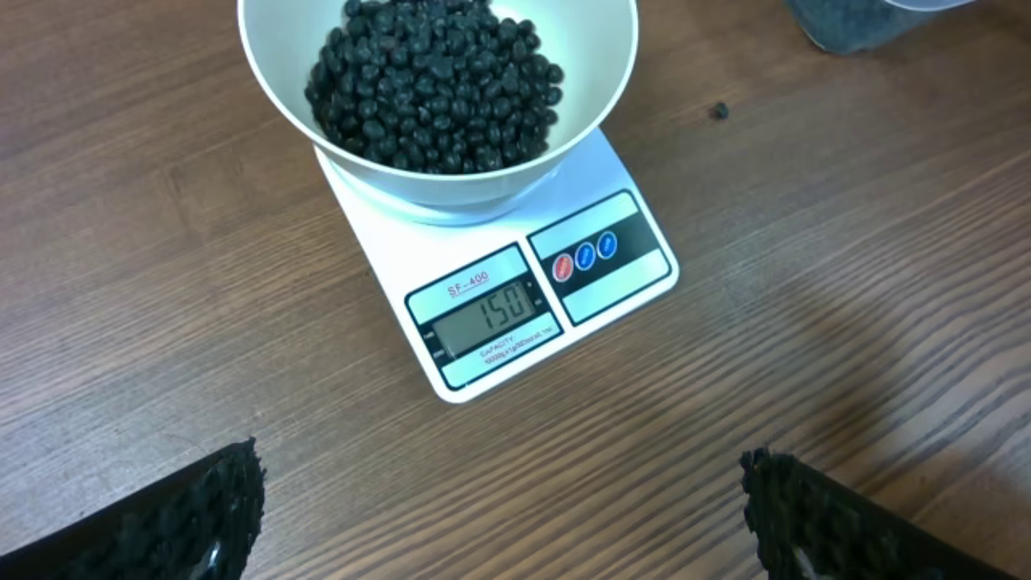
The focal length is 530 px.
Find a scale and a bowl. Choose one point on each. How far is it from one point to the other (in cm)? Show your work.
Scale: at (509, 274), depth ≈ 27.8 cm
Bowl: at (585, 26), depth ≈ 26.5 cm
Gap across the image ≈ 13.2 cm
Depth gap = 27.8 − 26.5 = 1.3 cm
Straight-line distance = √(gap across the image² + depth gap²) = √(13.2² + 1.3²) = 13.3 cm
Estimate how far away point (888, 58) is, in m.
0.377
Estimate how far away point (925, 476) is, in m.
0.299
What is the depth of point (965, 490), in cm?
30.0
